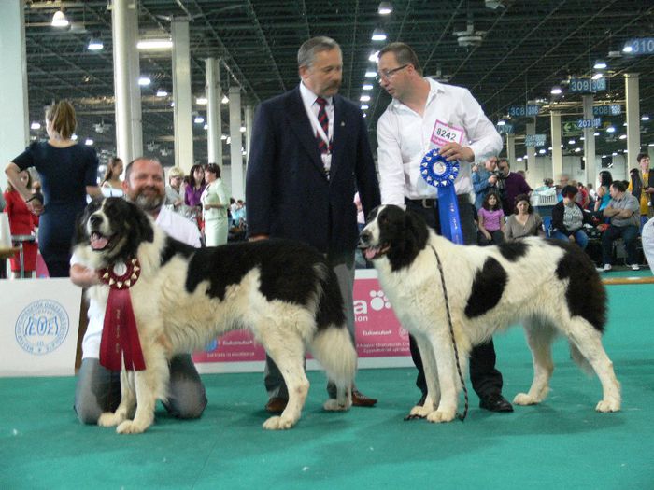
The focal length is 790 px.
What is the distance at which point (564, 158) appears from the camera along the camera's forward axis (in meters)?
65.0

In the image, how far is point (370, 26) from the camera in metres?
25.7

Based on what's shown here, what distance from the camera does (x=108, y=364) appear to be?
442cm

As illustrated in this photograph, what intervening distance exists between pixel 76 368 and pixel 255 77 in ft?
92.8

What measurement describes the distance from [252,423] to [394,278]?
3.84 ft

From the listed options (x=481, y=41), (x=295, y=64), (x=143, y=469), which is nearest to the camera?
(x=143, y=469)

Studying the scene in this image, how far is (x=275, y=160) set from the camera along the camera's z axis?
481 cm

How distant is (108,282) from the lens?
4285 mm

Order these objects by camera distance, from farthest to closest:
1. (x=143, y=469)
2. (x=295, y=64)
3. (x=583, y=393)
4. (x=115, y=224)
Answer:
(x=295, y=64) → (x=583, y=393) → (x=115, y=224) → (x=143, y=469)

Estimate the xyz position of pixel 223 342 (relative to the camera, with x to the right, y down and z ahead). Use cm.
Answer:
(-85, 80, 646)

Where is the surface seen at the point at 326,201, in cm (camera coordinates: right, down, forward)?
(0, -27, 477)

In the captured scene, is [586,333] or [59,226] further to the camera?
[59,226]

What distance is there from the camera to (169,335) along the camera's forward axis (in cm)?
439

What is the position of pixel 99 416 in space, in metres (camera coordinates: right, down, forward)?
(-1.33, 1.00, 4.59)

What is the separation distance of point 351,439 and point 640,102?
44159mm

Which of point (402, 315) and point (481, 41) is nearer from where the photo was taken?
point (402, 315)

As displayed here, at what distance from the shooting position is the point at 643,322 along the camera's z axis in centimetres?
852

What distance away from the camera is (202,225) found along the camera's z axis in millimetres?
13859

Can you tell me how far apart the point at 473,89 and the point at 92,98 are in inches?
742

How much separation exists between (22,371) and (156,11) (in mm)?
16953

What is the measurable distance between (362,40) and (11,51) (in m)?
17.9

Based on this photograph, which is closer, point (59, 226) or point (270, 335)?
point (270, 335)

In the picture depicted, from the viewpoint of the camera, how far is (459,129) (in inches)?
185
